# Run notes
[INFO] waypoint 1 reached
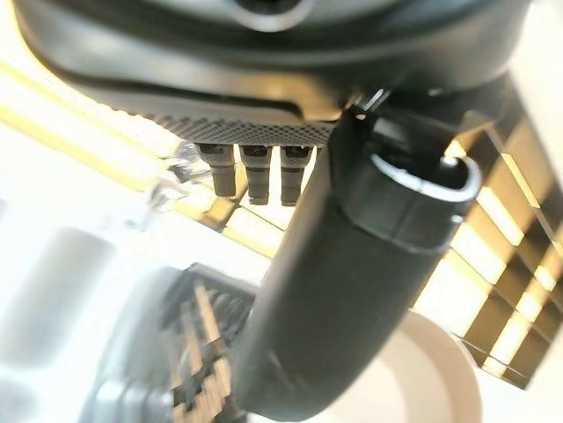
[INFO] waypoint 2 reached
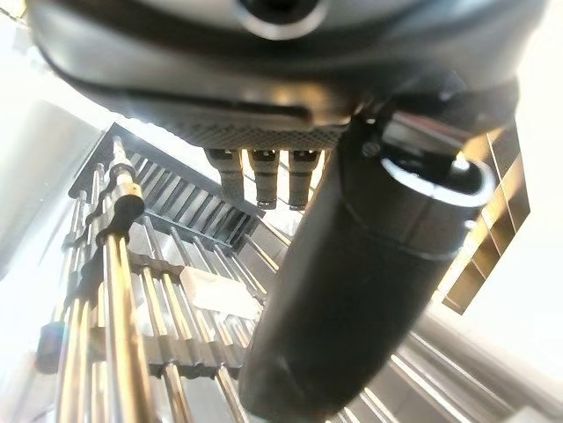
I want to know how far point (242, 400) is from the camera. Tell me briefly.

The distance from the camera to point (242, 400) is 8.3 cm.

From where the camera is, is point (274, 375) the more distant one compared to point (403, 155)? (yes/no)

Yes.

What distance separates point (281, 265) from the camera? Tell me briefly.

The picture puts point (281, 265) at a depth of 7.3 cm.

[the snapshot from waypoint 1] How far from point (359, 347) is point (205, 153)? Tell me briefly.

The distance separating point (205, 153) and point (359, 347) is roughly 9.4 cm.

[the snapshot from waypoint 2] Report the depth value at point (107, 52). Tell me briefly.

From the lens, point (107, 52) is about 4.3 cm away.

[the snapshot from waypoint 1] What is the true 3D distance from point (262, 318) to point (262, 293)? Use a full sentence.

The direct distance between point (262, 318) and point (262, 293) works out to 0.7 cm.

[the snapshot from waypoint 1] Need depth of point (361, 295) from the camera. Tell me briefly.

Along the camera's viewing axis, point (361, 295) is 6.1 cm out.

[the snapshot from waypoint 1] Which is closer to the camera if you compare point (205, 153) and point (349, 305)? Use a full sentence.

Of point (205, 153) and point (349, 305), the one in front from the camera's view is point (349, 305).

